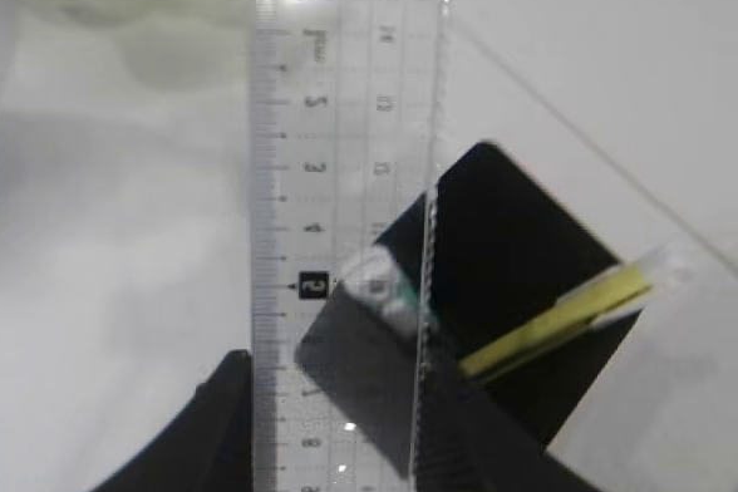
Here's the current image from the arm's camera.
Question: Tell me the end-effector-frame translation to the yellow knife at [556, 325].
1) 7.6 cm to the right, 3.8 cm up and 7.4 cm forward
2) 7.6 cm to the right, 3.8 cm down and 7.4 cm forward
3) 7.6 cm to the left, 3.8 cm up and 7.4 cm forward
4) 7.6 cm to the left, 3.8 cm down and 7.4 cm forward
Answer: 2

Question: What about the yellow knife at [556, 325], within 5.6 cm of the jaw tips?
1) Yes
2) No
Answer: 2

